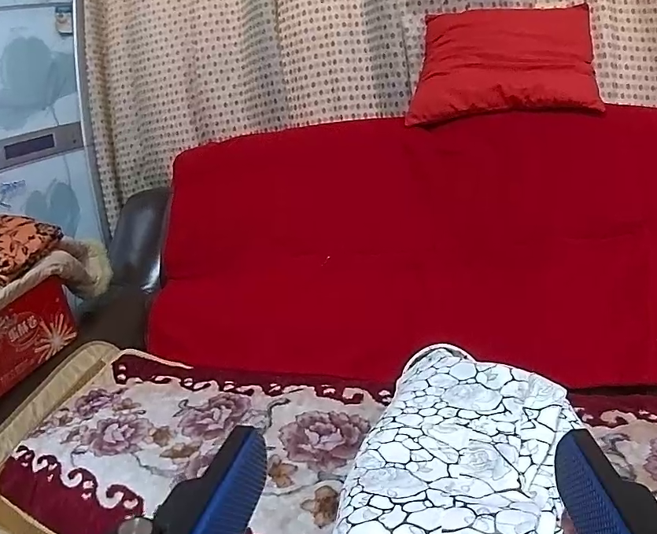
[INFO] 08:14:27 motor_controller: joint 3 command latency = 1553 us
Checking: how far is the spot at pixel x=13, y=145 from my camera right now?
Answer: 1.21 m
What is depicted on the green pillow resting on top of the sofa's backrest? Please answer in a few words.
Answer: The pillow is red and plain.
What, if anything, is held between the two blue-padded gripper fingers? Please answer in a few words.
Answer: White fabric with black cell-like outlines.
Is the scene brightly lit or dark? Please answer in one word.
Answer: Bright
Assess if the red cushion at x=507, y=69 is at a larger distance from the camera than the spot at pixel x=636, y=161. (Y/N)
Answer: Y
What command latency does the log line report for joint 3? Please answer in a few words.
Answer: 1553 us
